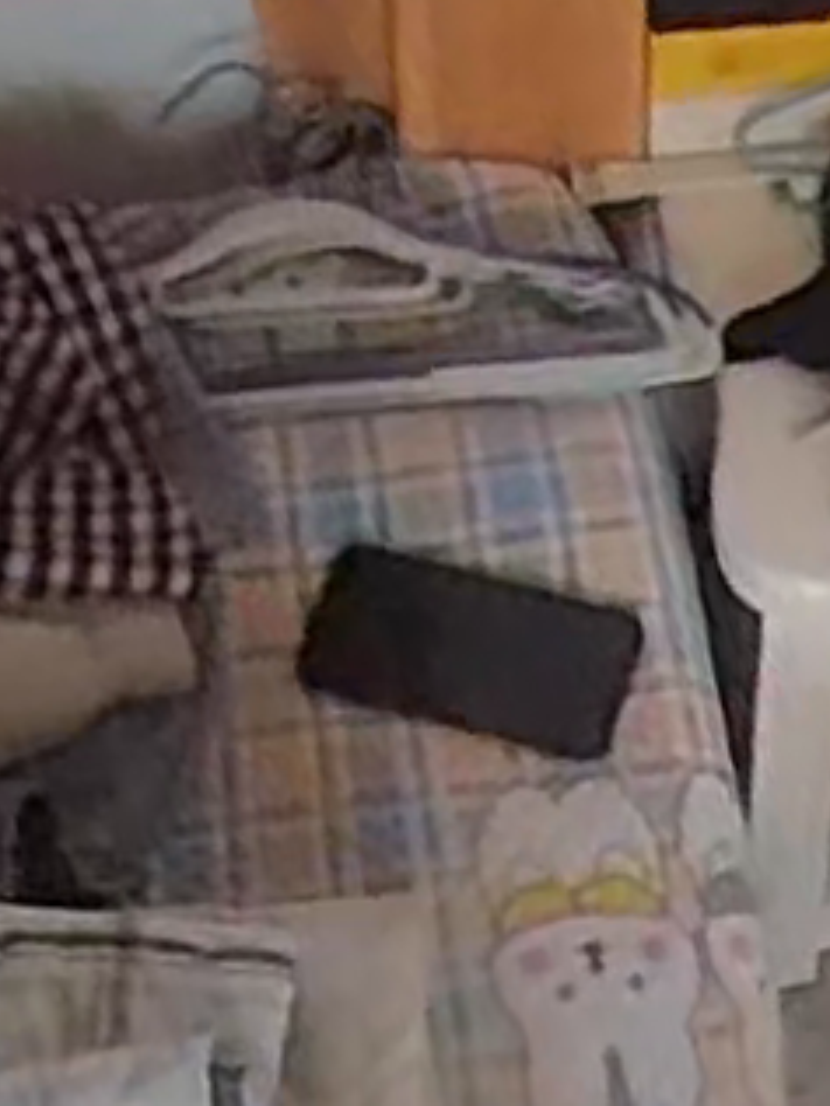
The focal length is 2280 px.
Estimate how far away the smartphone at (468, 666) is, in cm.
112.4
